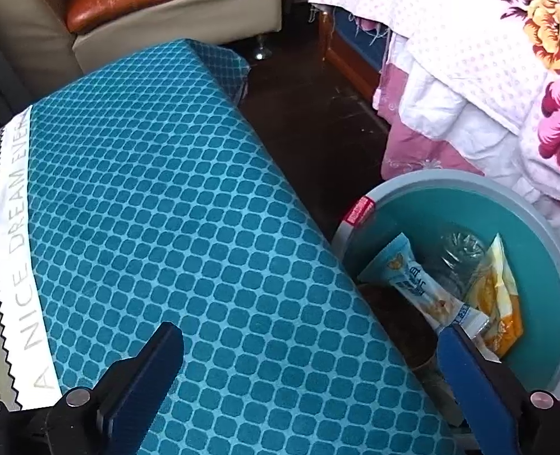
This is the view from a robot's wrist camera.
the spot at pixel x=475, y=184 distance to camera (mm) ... 279
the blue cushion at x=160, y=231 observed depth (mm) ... 209
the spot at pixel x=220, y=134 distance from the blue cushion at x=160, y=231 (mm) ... 84
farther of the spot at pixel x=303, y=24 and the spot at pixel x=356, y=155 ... spot at pixel x=303, y=24
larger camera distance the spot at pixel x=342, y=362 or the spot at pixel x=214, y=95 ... spot at pixel x=214, y=95
